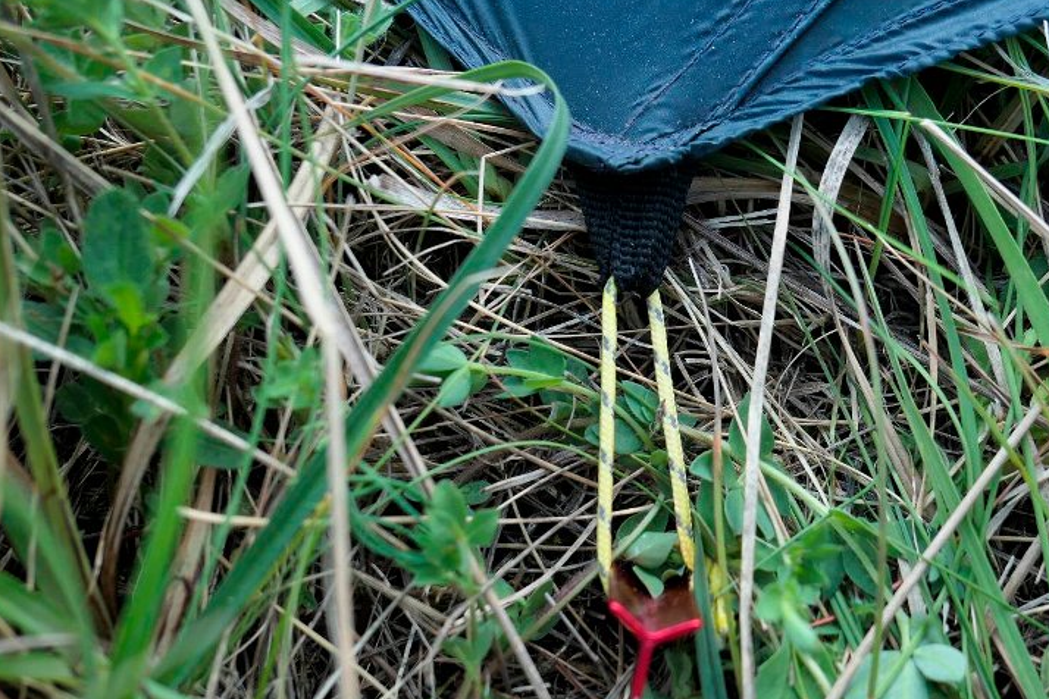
### So how far away from us is the small green leaf seen at (116, 241) in this picture in centimetres? Just the number.
24.0

### So how far away from us is the black webbing strap seen at (632, 221) in this picture in centimetres? Just the number.
30.5

### So how far away from us is the spot at pixel (598, 65) in this picture in centimetres? Just the number.
30.5

### So how far away from us is the yellow cord seen at (606, 436) in this picture in centimetres? Just the number.
28.7

### So how far away from us is the red tent stake seen at (651, 618) in this picture in centimetres? Just the number.
26.7

### So how far away from us is the spot at pixel (838, 401) in this picture in centimetres? Just the number.
30.4

### If you stretched a string from the yellow cord seen at (606, 436) straight to the red tent stake seen at (651, 618), how long would it be in centimetres? Just the number.
4.2

### What's the camera depth reading for the spot at pixel (689, 519) in centimetres? Just the number.
27.9

